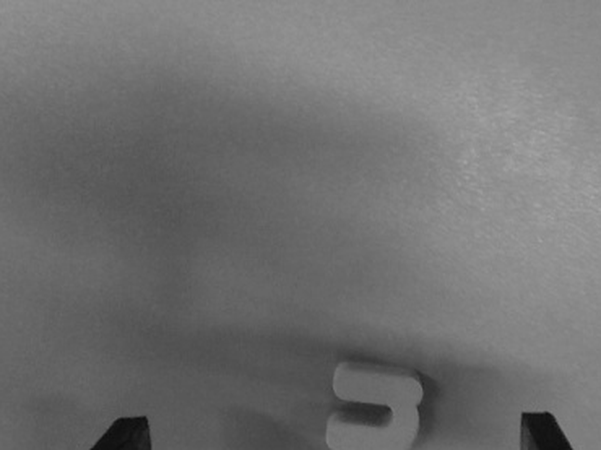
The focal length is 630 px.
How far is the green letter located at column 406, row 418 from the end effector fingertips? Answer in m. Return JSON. {"estimate_m": 0.019}
